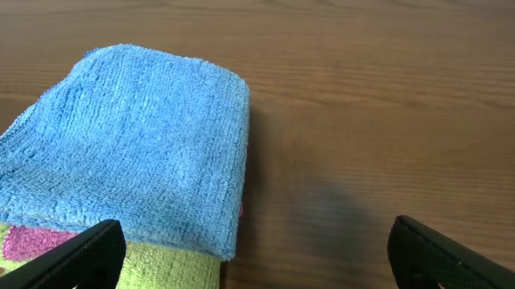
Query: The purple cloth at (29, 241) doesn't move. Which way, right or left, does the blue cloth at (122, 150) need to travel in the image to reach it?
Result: left
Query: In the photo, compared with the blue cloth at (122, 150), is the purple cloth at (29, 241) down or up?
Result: down
